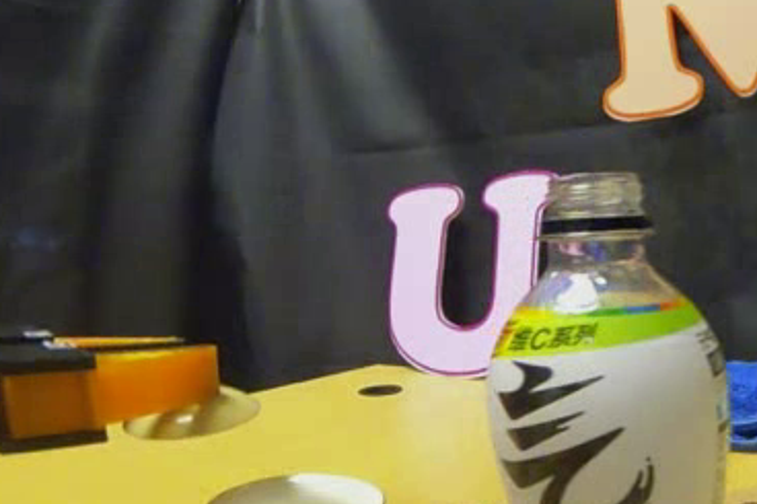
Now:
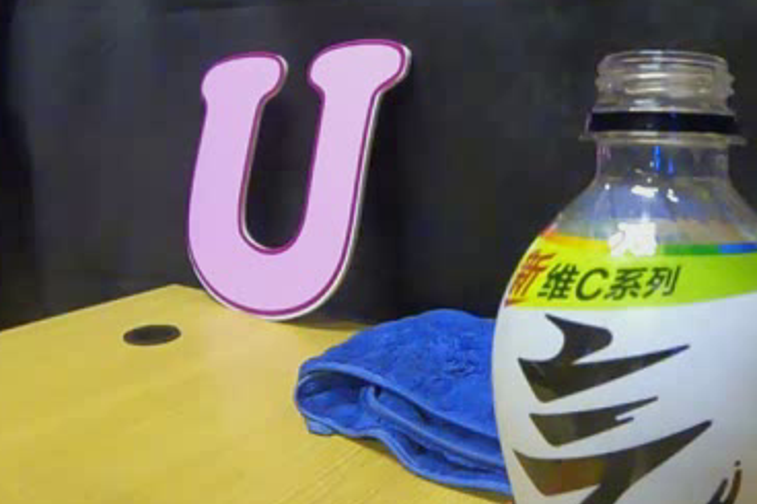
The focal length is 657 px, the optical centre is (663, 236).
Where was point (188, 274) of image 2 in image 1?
[390, 351]
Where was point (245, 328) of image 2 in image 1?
[447, 380]
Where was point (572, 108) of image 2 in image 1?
[680, 204]
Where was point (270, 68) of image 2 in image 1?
[449, 196]
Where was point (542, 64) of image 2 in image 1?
[655, 177]
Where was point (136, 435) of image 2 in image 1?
[394, 435]
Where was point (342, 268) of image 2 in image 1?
hidden
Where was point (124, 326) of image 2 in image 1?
[342, 386]
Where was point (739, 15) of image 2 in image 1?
out of view
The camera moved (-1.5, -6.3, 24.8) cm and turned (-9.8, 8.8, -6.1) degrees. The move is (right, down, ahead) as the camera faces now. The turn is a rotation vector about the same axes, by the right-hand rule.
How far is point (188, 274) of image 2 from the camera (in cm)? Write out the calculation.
Same point in image 1: (390, 351)
Lens distortion: too large to triangulate
Estimated depth ~ 64.4 cm
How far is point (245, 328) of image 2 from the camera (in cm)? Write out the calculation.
Same point in image 1: (447, 380)
Lens distortion: too large to triangulate
Estimated depth ~ 56.6 cm
